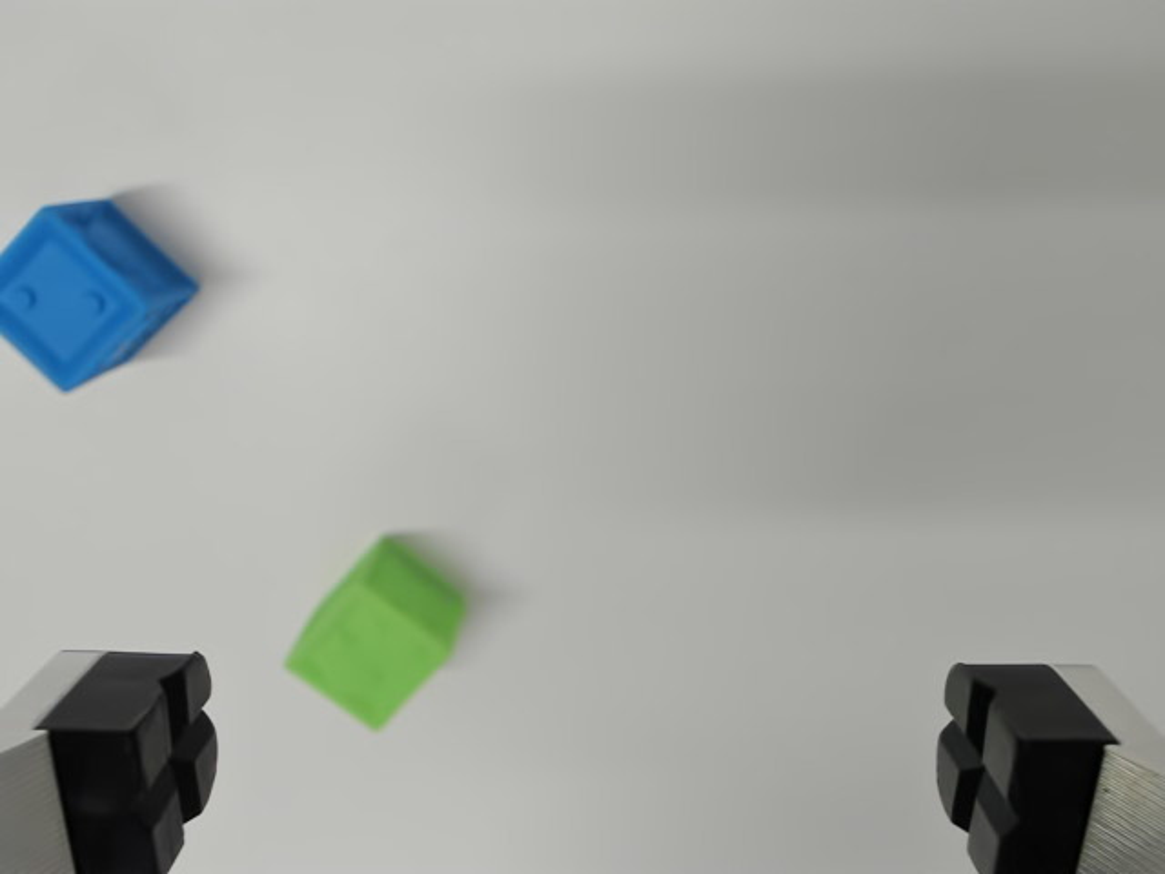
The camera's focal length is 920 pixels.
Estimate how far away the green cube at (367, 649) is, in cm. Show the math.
Actual size ≈ 7.7 cm
Opposite edges: (327, 696), (437, 570)
Size in the image = sqrt((437 - 327)^2 + (696 - 570)^2) = 167 px
Distance = focal length * actual size / size in the image = 920 * 7.7 / 167 = 42.4 cm
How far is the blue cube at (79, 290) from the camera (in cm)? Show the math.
Actual size ≈ 7.1 cm
Opposite edges: (20, 352), (139, 229)
Size in the image = sqrt((139 - 20)^2 + (352 - 229)^2) = 171 px
Distance = focal length * actual size / size in the image = 920 * 7.1 / 171 = 38.2 cm
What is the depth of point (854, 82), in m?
0.393
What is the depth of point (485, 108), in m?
0.394
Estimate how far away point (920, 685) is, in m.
0.481
